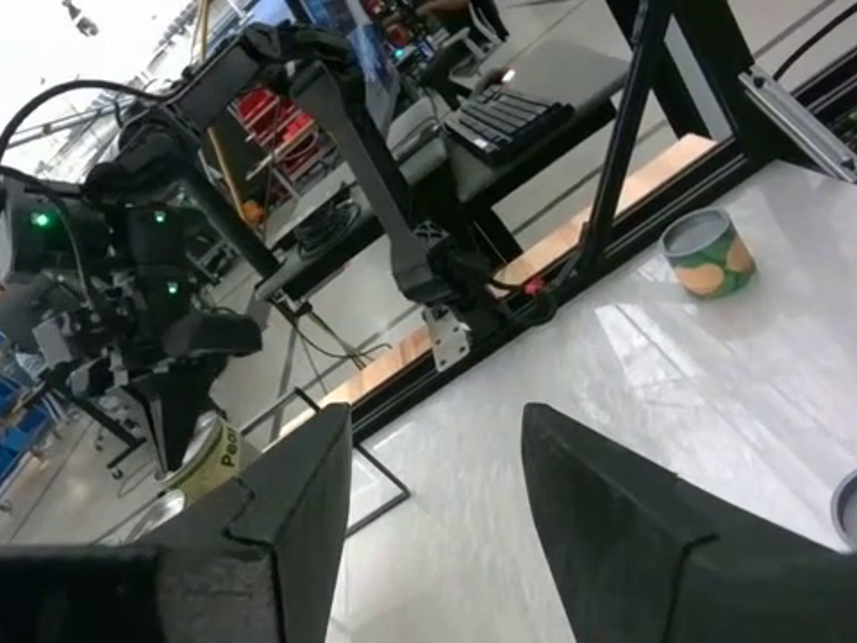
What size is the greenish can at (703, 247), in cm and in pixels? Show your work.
Real size ≈ 8.1 cm
Endpoints: (686, 217), (729, 293)
Apparent size = sqrt((729 - 686)^2 + (293 - 217)^2) = 87 px
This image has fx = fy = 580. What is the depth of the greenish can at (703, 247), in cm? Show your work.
Depth = focal length * real size / apparent size = 580 * 8.1 / 87 = 54.0 cm
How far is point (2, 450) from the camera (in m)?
4.959
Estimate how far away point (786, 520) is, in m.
0.358
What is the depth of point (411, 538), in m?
0.573
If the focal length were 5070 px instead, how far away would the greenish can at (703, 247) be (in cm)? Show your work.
Depth = focal length * real size / apparent size = 5070 * 8.1 / 87 = 472.0 cm
